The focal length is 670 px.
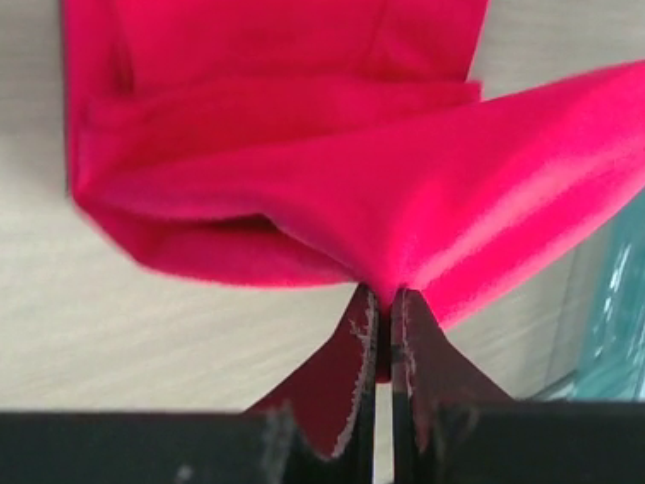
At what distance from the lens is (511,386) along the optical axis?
1.869ft

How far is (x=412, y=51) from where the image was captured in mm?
346

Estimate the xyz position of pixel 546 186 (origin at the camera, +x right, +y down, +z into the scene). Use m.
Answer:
(0.068, -0.017, 0.196)

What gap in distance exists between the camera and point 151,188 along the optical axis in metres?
0.232

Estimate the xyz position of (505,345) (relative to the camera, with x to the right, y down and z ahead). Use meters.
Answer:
(0.149, 0.084, 0.535)

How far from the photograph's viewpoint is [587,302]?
61.6 cm

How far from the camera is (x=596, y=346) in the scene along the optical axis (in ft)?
2.159

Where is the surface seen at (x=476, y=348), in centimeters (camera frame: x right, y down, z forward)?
(11.8, 8.1, 50.3)

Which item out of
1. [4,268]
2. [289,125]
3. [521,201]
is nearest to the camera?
[521,201]

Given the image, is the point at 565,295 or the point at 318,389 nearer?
the point at 318,389

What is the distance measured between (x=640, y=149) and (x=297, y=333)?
206 millimetres

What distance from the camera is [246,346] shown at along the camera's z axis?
0.345 metres

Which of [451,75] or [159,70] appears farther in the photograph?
[451,75]

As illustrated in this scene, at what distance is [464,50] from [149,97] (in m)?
0.190

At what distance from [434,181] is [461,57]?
210mm

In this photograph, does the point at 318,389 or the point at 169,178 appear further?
the point at 169,178

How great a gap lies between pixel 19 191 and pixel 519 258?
0.172 meters

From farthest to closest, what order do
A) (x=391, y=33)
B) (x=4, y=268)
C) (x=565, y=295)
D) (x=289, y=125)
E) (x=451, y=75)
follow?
1. (x=565, y=295)
2. (x=451, y=75)
3. (x=391, y=33)
4. (x=289, y=125)
5. (x=4, y=268)

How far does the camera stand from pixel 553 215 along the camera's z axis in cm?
20.0

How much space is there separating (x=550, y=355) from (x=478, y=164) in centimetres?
46.0

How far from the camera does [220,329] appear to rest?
12.96 inches

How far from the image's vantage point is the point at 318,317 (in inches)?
14.64

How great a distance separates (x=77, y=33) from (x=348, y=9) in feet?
0.399
